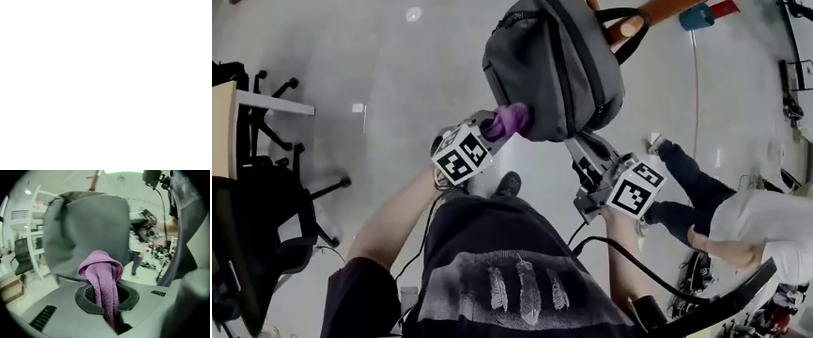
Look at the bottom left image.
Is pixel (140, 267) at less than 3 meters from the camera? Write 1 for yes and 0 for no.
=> 1
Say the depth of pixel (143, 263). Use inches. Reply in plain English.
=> Seen from the camera, pixel (143, 263) lies at a depth of 76.2 inches.
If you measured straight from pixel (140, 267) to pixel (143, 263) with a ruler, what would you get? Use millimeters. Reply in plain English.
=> Taking depth into account, pixel (140, 267) and pixel (143, 263) are 368 millimeters apart.
